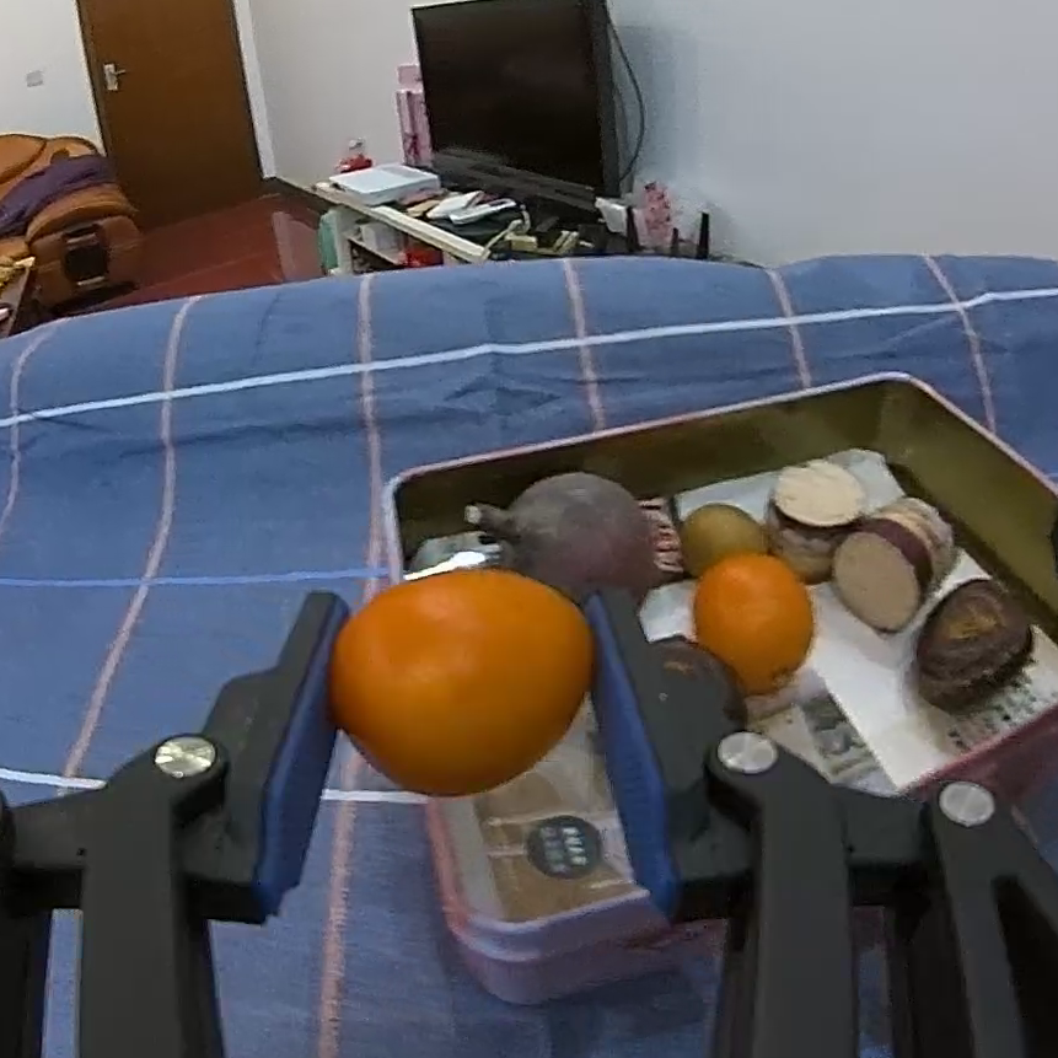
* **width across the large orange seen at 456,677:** 3.7 centimetres
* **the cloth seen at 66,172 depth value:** 302.5 centimetres
